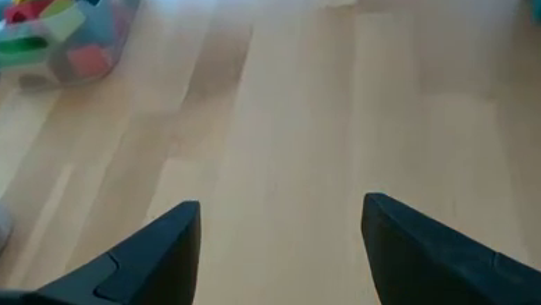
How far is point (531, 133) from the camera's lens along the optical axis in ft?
0.978

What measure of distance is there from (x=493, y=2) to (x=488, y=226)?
0.203 m

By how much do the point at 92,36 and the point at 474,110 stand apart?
323mm

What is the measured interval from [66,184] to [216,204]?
135mm

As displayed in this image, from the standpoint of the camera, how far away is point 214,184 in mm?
324

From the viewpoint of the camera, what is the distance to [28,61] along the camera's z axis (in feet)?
1.334

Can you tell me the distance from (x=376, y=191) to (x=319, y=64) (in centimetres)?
12.9

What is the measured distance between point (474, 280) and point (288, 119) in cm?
28.2

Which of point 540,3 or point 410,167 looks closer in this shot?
point 410,167

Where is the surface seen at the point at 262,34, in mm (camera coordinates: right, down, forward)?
(-9, -110, 416)

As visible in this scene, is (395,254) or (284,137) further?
(284,137)

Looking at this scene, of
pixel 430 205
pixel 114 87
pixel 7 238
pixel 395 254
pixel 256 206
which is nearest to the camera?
pixel 395 254

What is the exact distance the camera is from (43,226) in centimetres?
33.2

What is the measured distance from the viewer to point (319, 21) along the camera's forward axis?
40.9cm

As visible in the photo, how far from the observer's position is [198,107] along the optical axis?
374 mm

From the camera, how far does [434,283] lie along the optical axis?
7.7cm

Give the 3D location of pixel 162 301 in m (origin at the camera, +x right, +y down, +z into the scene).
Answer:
(-0.017, 0.023, 0.069)

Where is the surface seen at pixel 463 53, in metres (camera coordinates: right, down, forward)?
(0.143, -0.074, 0.350)

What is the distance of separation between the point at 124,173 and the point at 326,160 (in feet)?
0.515

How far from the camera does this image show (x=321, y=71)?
0.370 meters

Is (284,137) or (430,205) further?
(284,137)

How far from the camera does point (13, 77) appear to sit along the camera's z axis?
42.8 centimetres

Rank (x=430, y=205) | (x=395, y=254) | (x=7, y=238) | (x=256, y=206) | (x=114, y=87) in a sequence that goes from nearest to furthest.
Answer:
(x=395, y=254), (x=430, y=205), (x=256, y=206), (x=7, y=238), (x=114, y=87)
